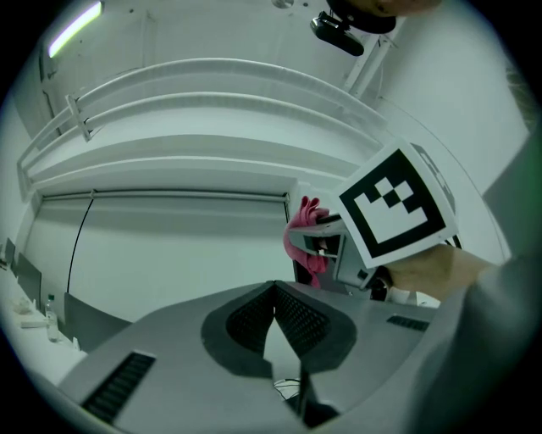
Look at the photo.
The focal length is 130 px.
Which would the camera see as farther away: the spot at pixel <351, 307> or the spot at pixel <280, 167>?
the spot at pixel <280, 167>
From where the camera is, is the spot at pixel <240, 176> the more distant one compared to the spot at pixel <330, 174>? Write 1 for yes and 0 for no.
0
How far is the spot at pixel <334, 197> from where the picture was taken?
0.097 meters
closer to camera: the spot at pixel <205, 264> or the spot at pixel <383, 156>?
the spot at pixel <383, 156>
